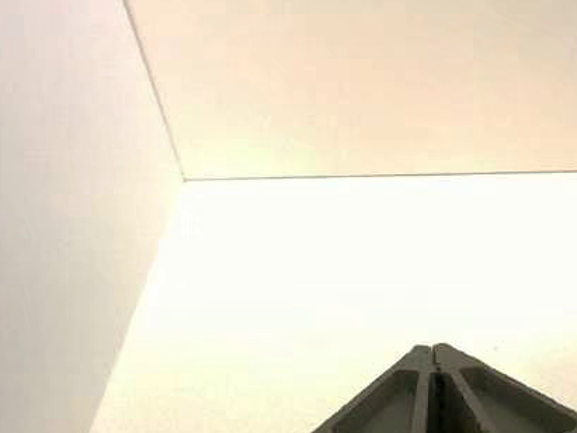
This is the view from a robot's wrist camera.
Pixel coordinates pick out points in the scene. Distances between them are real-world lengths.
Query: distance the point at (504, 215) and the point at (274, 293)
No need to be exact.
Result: 243 mm
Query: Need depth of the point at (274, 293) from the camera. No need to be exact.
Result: 583 mm
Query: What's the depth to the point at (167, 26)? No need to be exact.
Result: 610 mm
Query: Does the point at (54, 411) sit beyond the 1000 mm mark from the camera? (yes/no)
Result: No
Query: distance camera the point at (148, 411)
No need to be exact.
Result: 519 mm
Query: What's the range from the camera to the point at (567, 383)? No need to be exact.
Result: 448 mm
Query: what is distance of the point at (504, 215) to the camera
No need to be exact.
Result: 596 mm
